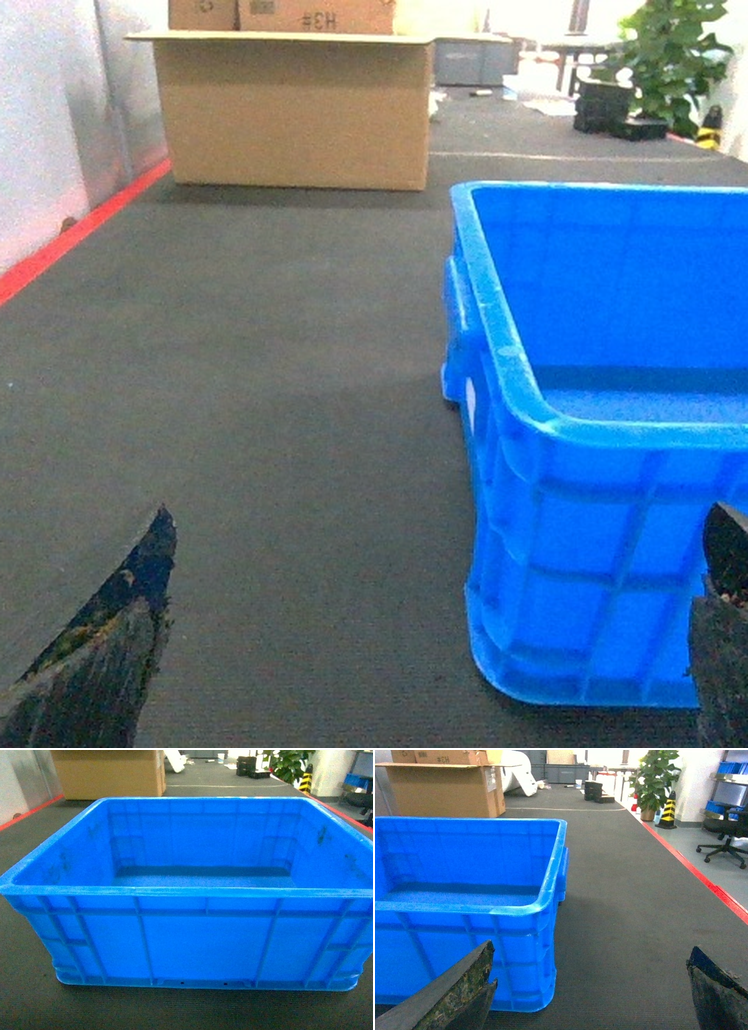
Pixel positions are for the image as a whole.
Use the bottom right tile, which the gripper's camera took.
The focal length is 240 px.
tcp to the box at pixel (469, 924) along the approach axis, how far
99 mm
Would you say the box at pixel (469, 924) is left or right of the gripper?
left
